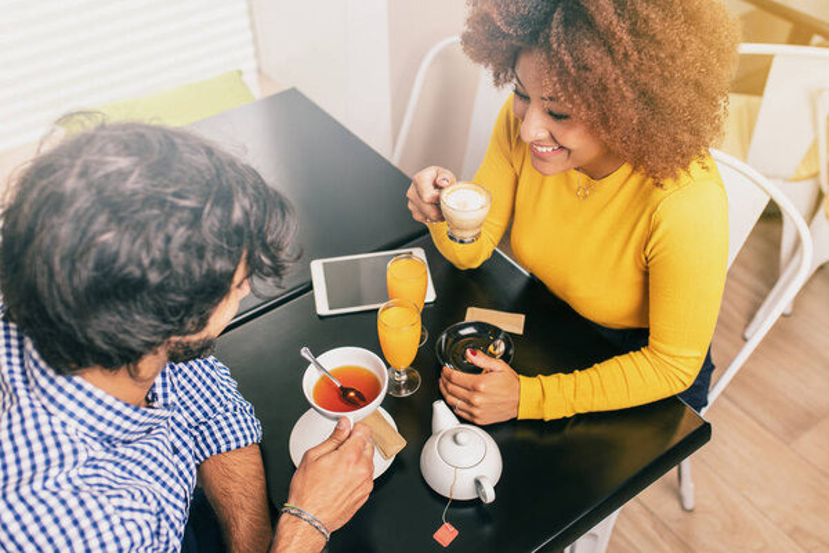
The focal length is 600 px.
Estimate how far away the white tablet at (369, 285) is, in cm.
127.4
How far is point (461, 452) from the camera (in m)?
0.91
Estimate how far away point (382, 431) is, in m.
0.98
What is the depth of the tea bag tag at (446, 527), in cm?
88.2
